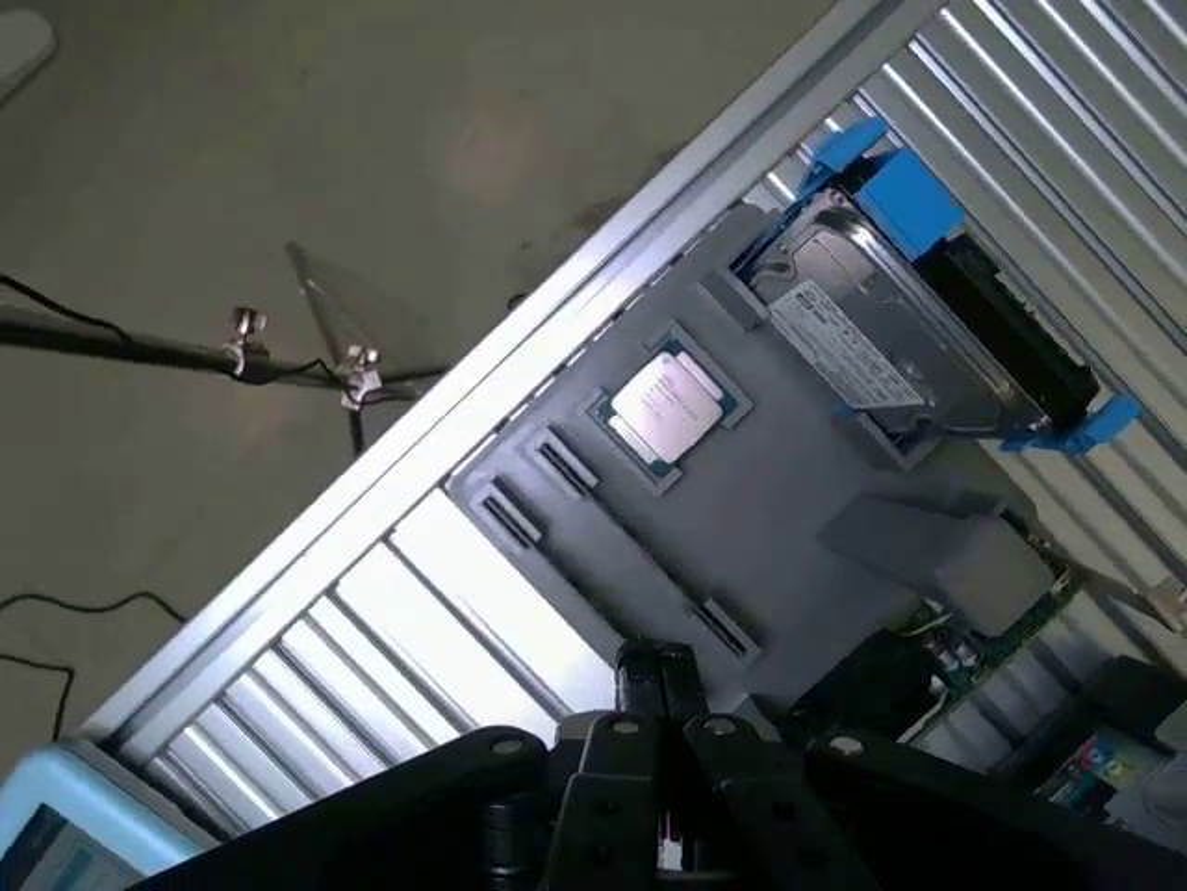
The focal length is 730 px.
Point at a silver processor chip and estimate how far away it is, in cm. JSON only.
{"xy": [666, 409], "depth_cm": 34.3}
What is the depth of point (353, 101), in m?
1.221
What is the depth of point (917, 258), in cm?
20.8
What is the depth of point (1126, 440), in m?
0.368
